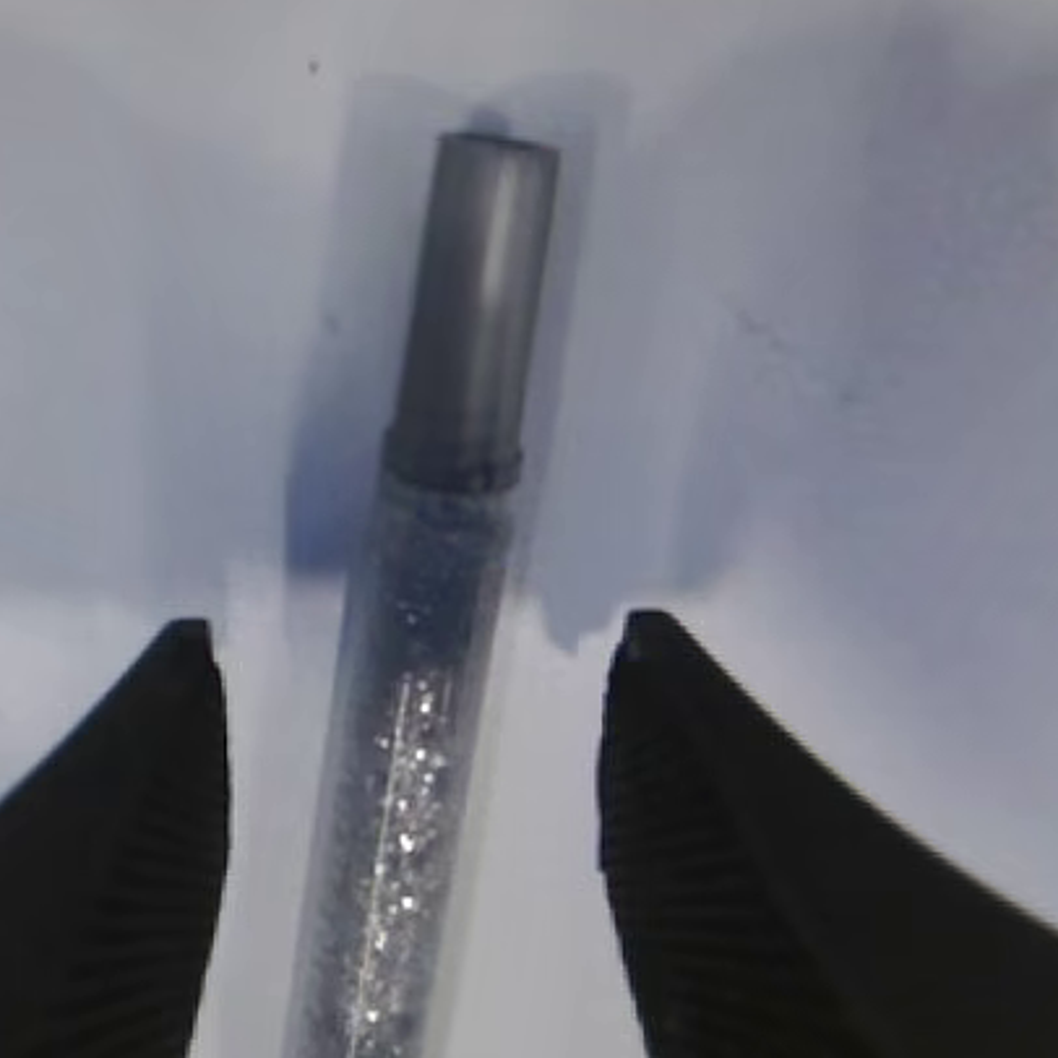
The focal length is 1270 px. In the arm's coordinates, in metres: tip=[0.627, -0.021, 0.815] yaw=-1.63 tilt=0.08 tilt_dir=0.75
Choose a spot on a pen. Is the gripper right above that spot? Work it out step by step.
Pen: at (428, 671)
Spot straight below the gripper: (407, 612)
Gap right in the image ≈ 0.002 m
Gap up in the image ≈ -0.007 m
Image right, in the arm's axes = (cos(yaw), sin(yaw)) = (cos(-1.63), sin(-1.63)) = (-0.059, -0.998)
Image up, in the arm's axes = (-sin(yaw), cos(yaw)) = (0.998, -0.059)
Move = gap right × image right + gap up × image up = 0.002 × (-0.059, -0.998) + (-0.007) × (0.998, -0.059) = (-0.007, -0.002) m
Goal = tip + move = (0.627, -0.021) + (-0.007, -0.002) = (0.620, -0.023) m
Length of the move = √((-0.007)² + (-0.002)²) = 0.007 m
Lined up (within 0.02 m)? 0.007 < 0.02, so yes
